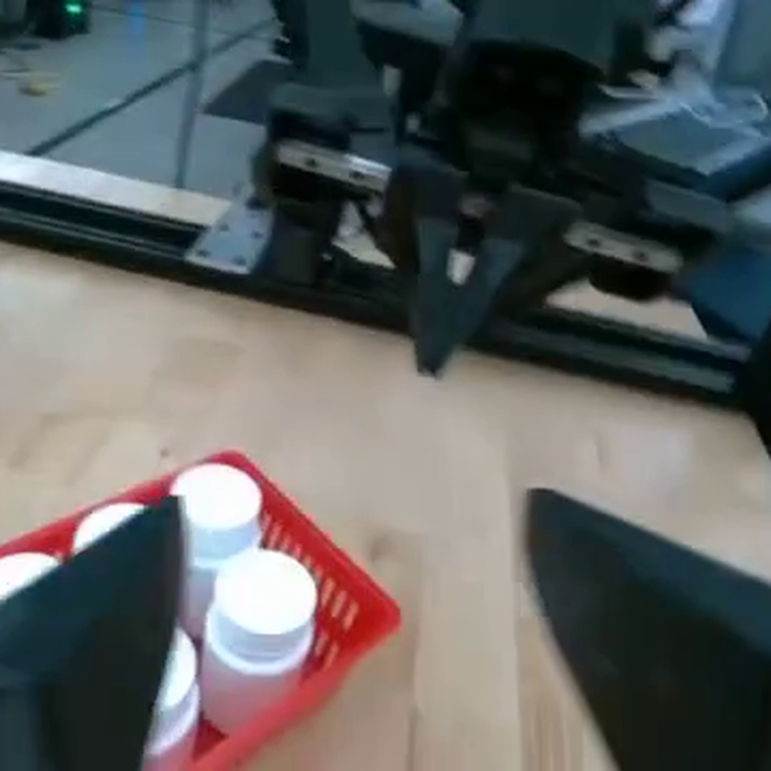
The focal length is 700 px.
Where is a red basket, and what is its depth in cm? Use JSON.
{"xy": [358, 611], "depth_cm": 27.5}
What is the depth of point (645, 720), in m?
0.077
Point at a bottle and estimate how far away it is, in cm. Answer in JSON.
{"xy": [260, 622], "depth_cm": 23.1}
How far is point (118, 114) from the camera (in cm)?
352.7
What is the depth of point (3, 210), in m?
0.580
